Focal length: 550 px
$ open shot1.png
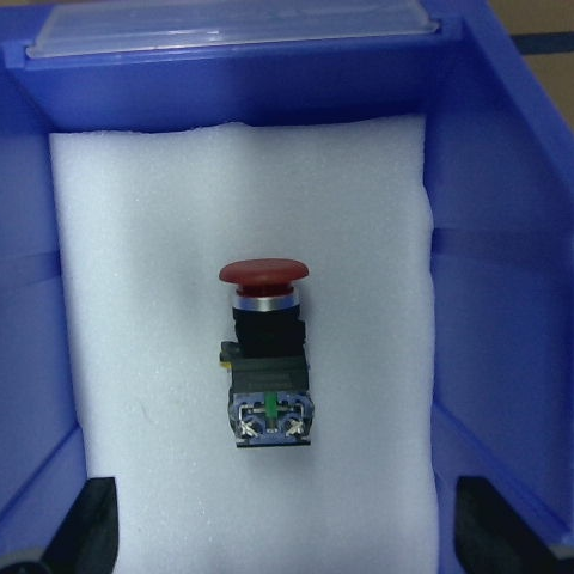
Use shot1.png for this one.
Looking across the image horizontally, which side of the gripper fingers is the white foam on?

left

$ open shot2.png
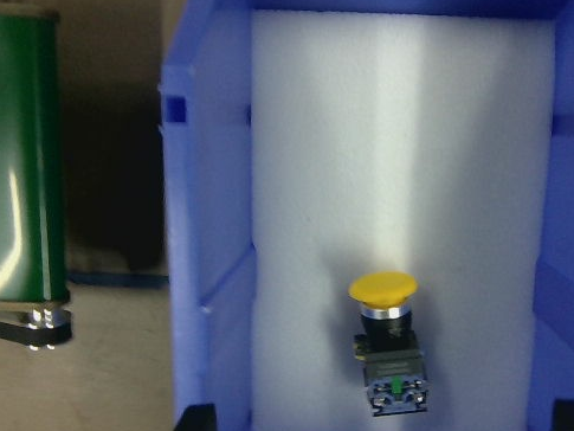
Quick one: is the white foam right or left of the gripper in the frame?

right

